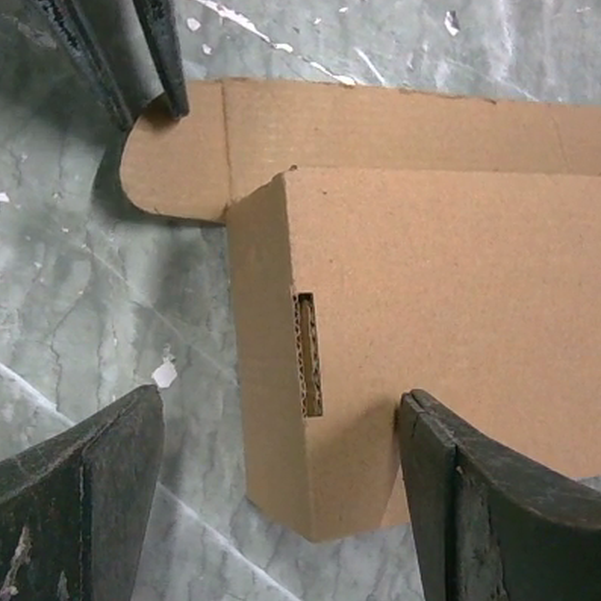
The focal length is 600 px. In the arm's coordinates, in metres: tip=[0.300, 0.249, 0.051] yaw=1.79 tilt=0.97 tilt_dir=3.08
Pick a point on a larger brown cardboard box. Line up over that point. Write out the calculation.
Larger brown cardboard box: pixel (574, 312)
Going straight down, the gripper lands at: (289, 394)
Offset right in the image ≈ 0.087 m
Offset up in the image ≈ 0.023 m
Image right, in the arm's axes = (cos(yaw), sin(yaw)) = (cos(1.79), sin(1.79)) = (-0.217, 0.976)
Image up, in the arm's axes = (-sin(yaw), cos(yaw)) = (-0.976, -0.217)
Move = offset right * image right + offset up * image up = 0.087 * (-0.217, 0.976) + 0.023 * (-0.976, -0.217) = (-0.041, 0.080) m
Target = tip + move = (0.300, 0.249) + (-0.041, 0.080) = (0.259, 0.329) m
Length of the move = sqrt((-0.041)^2 + 0.080^2) = 0.090 m
Lined up to begin with (within 0.02 m)? 0.090 >= 0.02, so no
